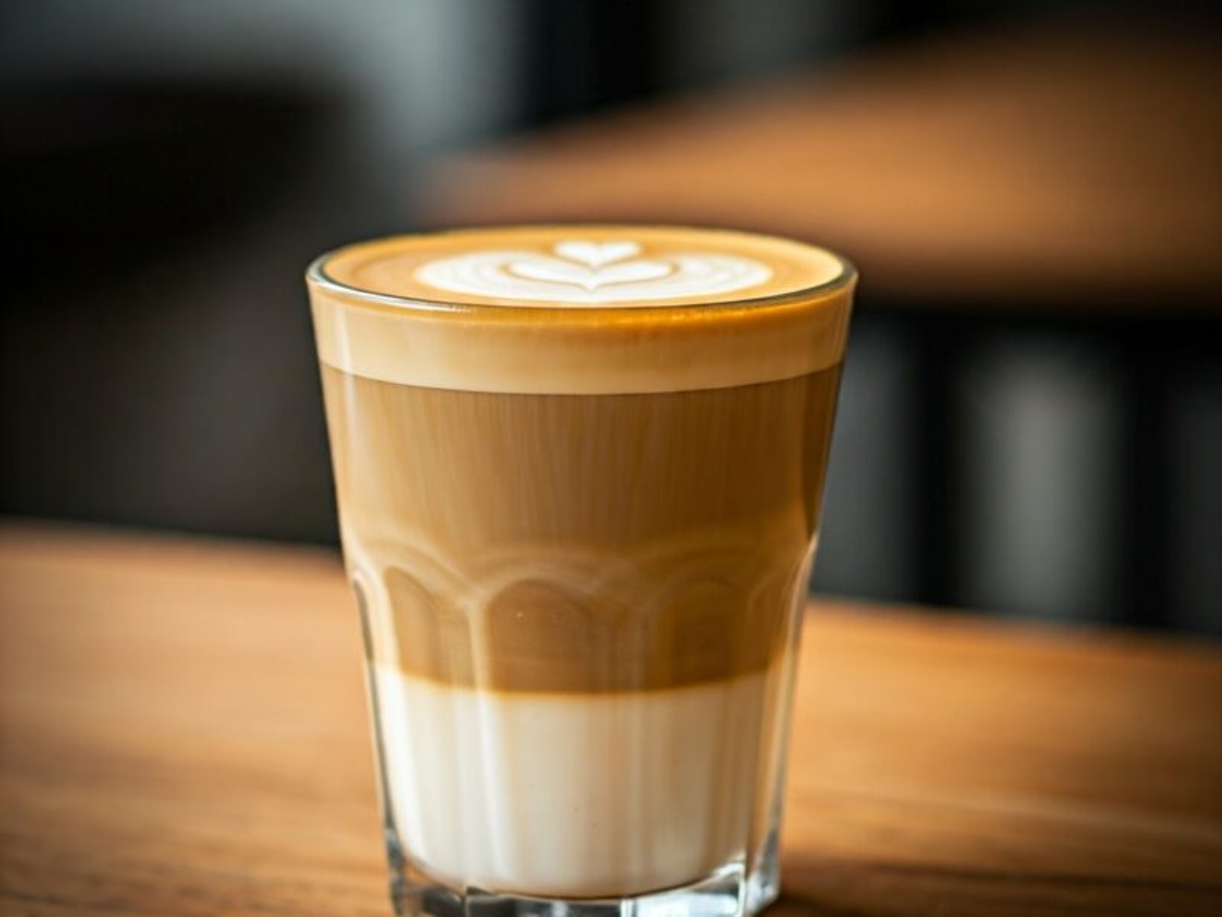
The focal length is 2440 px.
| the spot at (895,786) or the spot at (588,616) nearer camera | the spot at (588,616) |
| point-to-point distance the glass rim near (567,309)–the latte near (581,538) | 1.4in |
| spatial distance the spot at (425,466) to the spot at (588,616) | 1.3in |
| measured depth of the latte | 14.4in |
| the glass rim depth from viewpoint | 13.9in |
